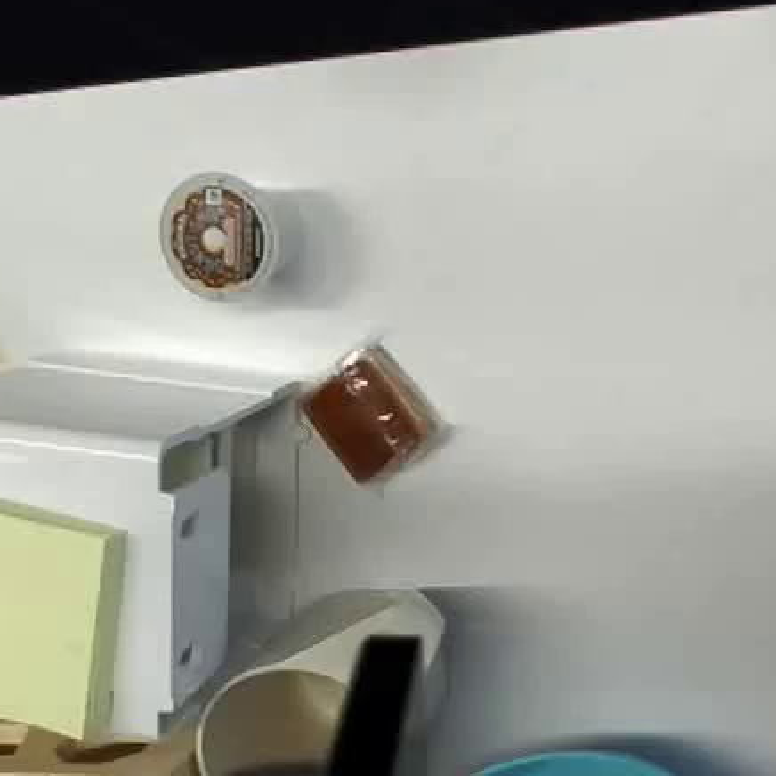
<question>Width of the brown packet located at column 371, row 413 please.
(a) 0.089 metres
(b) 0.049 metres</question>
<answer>b</answer>
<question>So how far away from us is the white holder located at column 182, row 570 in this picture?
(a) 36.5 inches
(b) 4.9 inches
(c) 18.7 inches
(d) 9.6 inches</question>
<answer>c</answer>
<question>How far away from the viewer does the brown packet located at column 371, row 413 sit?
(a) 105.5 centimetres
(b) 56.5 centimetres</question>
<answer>b</answer>
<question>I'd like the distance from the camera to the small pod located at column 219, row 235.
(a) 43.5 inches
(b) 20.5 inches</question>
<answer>b</answer>
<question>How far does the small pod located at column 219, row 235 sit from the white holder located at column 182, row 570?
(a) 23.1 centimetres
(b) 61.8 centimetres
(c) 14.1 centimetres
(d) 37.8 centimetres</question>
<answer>c</answer>
